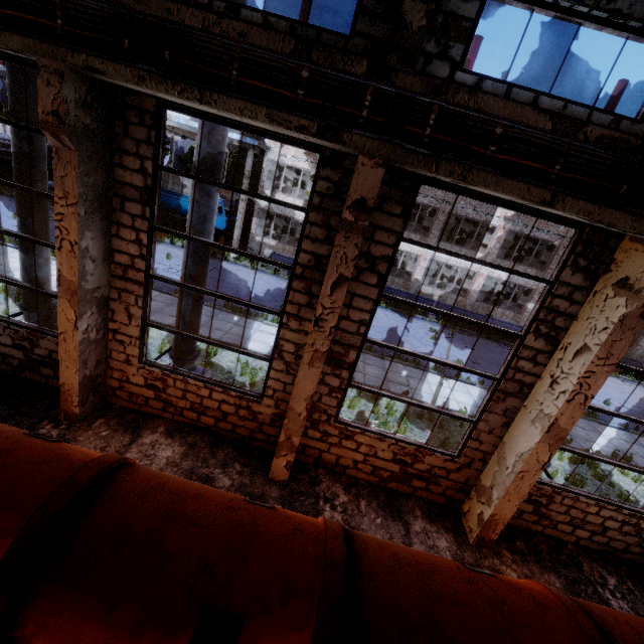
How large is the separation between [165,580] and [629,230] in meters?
6.97

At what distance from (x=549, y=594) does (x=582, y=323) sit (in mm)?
4091

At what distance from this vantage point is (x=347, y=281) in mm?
5191

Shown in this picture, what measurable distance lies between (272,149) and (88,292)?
68.3 feet

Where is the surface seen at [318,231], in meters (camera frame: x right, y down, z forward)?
(-0.06, -1.61, 5.76)

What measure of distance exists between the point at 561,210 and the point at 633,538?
8.00 metres

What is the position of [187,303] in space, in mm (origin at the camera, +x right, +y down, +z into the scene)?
(-3173, -440, 7605)

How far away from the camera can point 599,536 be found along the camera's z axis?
737 centimetres

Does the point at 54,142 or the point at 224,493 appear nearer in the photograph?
the point at 224,493

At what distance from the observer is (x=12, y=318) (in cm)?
743

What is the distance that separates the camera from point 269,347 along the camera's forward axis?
43.4 ft

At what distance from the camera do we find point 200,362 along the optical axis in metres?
11.0

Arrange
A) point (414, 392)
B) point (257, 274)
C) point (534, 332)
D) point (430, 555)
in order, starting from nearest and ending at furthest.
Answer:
1. point (430, 555)
2. point (534, 332)
3. point (414, 392)
4. point (257, 274)

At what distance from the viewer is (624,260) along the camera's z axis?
202 inches

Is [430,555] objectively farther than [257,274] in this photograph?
No

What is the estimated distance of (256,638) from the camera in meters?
3.02

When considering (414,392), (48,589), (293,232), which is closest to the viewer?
(48,589)

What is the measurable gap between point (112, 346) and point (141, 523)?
4.79 m

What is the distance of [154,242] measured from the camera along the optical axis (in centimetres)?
625

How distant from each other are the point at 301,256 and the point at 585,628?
6.20m

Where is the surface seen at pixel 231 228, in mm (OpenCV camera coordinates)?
(-7892, -8157, 28219)

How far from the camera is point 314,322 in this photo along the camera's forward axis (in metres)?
5.50

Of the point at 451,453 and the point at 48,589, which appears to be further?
the point at 451,453
